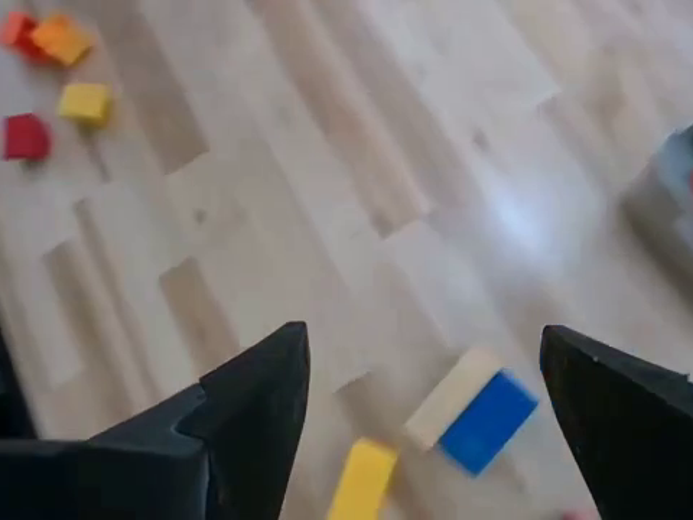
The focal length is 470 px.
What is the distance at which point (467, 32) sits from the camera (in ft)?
1.22

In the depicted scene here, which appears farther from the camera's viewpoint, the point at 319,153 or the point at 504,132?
the point at 319,153

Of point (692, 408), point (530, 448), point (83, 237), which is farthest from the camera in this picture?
point (83, 237)

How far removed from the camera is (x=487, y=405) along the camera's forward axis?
0.30 m

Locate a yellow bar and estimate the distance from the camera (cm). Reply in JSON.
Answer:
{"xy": [365, 477], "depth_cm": 30.3}

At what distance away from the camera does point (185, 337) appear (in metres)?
0.38

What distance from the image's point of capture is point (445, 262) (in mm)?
342

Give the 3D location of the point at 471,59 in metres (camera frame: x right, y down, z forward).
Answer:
(0.100, -0.160, 0.367)

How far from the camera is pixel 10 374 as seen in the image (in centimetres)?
41.4

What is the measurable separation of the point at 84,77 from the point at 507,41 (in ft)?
1.25

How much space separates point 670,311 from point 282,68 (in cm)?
35.5

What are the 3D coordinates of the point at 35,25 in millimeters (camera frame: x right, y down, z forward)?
(-286, -216, 454)

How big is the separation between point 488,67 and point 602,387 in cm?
34.1

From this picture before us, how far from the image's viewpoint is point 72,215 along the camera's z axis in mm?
429

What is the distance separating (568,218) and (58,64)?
1.576 feet

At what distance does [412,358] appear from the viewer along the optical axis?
0.34 meters

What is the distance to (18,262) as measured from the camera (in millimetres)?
434

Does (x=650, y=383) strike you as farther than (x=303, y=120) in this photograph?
No
